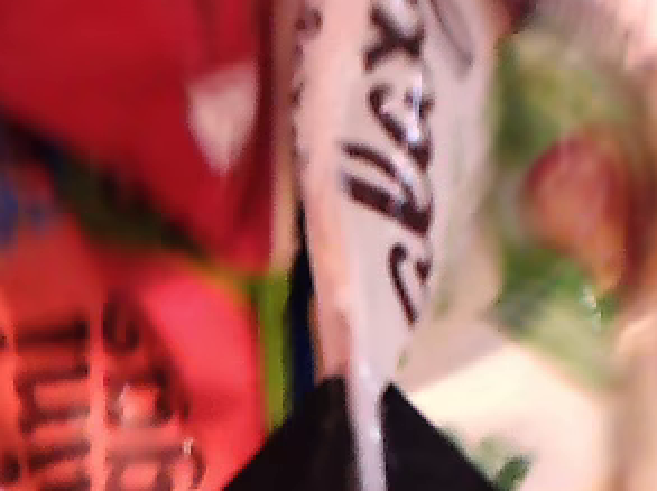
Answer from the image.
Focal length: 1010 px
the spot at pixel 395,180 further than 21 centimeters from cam no
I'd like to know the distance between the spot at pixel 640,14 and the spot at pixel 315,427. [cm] 13.2 centimeters
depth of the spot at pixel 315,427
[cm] 11.6 centimeters
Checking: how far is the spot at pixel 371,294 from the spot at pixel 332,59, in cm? 2.9 centimeters
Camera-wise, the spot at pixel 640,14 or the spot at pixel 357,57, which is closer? the spot at pixel 357,57
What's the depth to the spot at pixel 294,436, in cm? 11.4 centimeters
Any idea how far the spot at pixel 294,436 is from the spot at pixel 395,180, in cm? 3.2 centimeters
